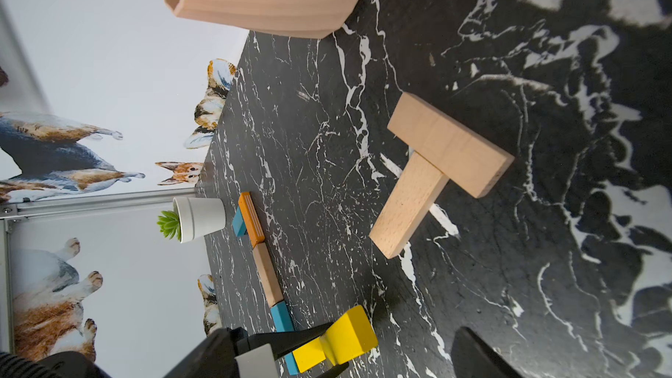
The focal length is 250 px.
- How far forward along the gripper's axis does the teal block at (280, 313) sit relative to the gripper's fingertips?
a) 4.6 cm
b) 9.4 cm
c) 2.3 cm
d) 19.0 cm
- d
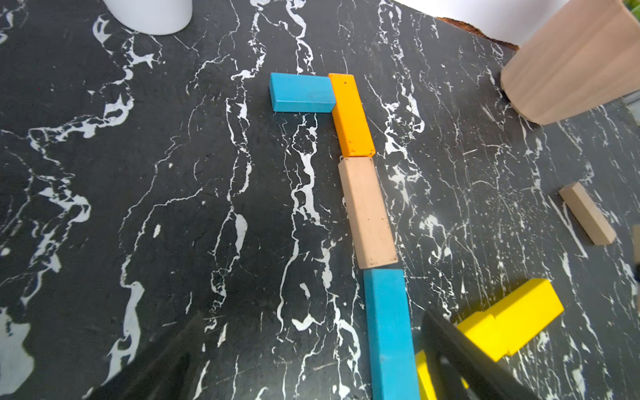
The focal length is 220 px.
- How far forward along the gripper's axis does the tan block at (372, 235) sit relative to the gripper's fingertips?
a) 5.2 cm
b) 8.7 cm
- b
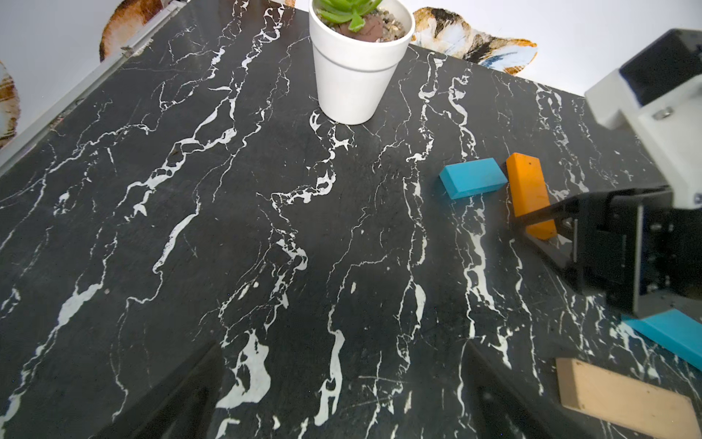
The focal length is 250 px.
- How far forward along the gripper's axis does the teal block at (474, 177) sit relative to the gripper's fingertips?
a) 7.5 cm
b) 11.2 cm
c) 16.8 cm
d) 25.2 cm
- c
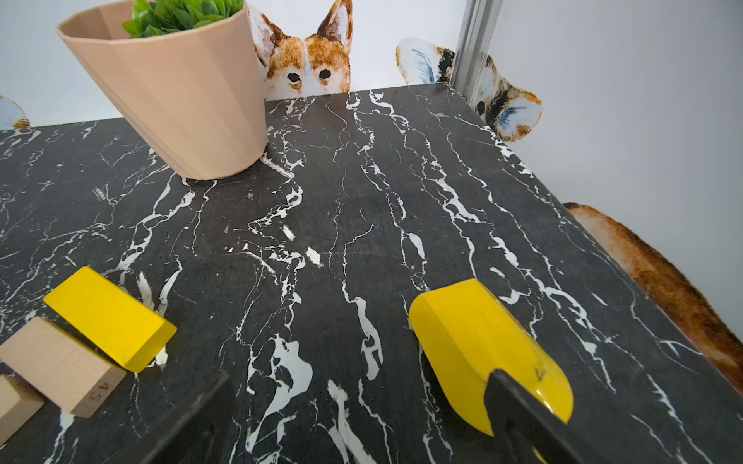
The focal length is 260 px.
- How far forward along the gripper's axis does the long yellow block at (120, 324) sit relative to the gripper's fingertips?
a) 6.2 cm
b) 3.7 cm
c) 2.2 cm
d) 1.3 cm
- a
